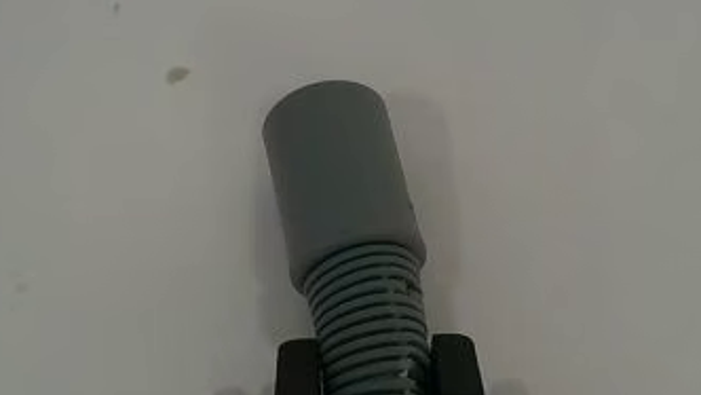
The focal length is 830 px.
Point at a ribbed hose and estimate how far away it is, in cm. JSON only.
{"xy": [366, 296], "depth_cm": 16.8}
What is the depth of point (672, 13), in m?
0.22
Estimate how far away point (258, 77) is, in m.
0.22
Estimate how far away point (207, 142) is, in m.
0.21
